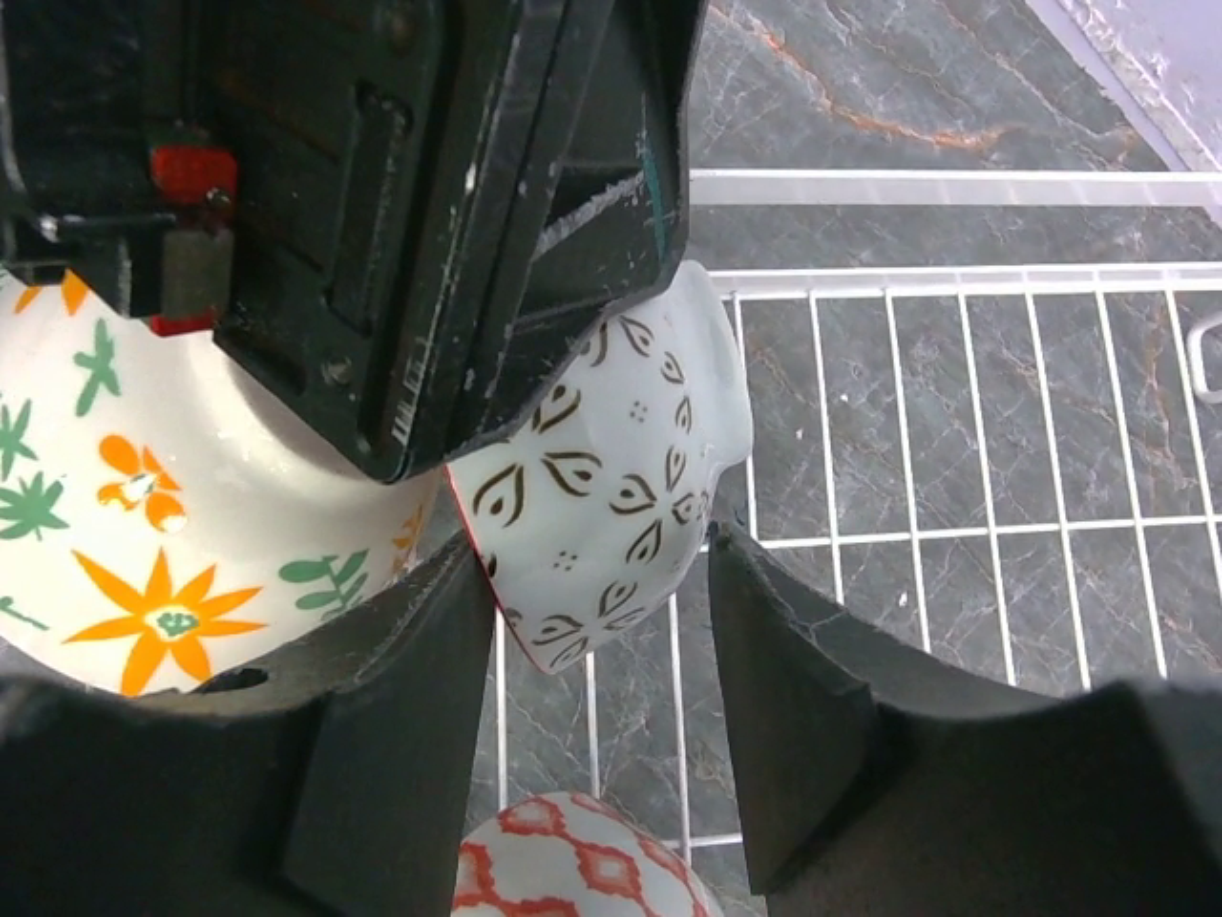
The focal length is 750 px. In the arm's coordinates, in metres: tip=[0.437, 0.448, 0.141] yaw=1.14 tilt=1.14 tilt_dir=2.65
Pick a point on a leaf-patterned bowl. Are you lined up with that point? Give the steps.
Leaf-patterned bowl: pixel (587, 507)
Spot straight below the gripper: (601, 545)
Gap right in the picture ≈ -0.006 m
Gap up in the picture ≈ 0.003 m
Picture right, in the arm's axes = (cos(yaw), sin(yaw)) = (cos(1.14), sin(1.14)) = (0.418, 0.909)
Picture up, in the arm's axes = (-sin(yaw), cos(yaw)) = (-0.909, 0.418)
Move = gap right · picture right + gap up · picture up = -0.006 · (0.418, 0.909) + 0.003 · (-0.909, 0.418) = (-0.005, -0.004) m
Target = tip + move = (0.437, 0.448) + (-0.005, -0.004) = (0.432, 0.444) m
Distance to move = √((-0.005)² + (-0.004)²) = 0.006 m
Lined up (within 0.02 m)? 0.006 < 0.02, so yes
